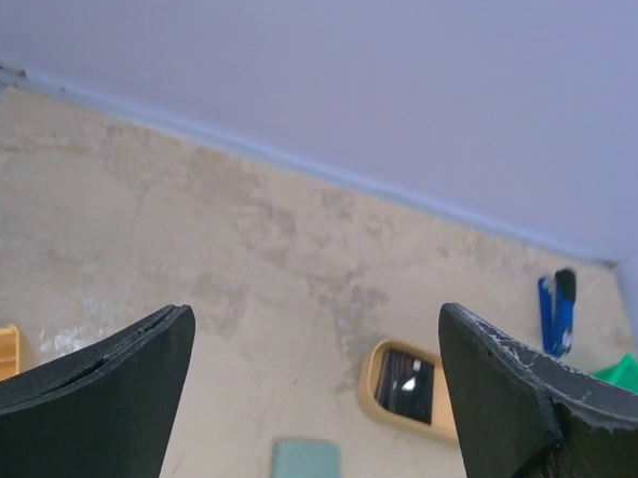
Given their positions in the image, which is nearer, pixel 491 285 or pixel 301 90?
pixel 301 90

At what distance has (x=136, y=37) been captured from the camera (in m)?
0.626

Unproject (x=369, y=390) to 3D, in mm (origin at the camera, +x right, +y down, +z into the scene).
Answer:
(66, 196, 599)

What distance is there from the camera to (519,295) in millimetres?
786

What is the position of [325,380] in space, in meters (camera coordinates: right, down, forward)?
(0.009, 0.182, 0.598)

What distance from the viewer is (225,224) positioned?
66.7 cm

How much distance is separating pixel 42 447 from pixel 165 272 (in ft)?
1.808

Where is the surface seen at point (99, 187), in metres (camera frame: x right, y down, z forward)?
(-0.294, -0.070, 0.635)

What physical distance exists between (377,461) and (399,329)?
18.3 centimetres

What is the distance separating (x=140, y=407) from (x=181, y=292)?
0.506m

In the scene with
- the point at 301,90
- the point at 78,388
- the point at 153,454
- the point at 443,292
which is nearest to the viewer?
the point at 78,388

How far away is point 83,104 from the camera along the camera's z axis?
0.694 meters

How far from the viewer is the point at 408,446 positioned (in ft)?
1.931

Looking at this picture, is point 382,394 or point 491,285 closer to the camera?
point 382,394

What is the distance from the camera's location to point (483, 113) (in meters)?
0.665

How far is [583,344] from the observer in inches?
30.53

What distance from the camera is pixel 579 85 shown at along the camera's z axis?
0.611 meters

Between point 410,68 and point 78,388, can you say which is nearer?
point 78,388

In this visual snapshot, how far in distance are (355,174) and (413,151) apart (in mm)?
106

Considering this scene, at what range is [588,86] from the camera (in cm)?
60.9

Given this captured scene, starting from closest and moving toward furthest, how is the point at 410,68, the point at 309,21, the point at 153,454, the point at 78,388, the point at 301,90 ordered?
the point at 78,388 → the point at 153,454 → the point at 309,21 → the point at 410,68 → the point at 301,90

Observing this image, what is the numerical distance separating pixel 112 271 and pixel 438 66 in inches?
19.54

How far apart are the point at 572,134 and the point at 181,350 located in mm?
711
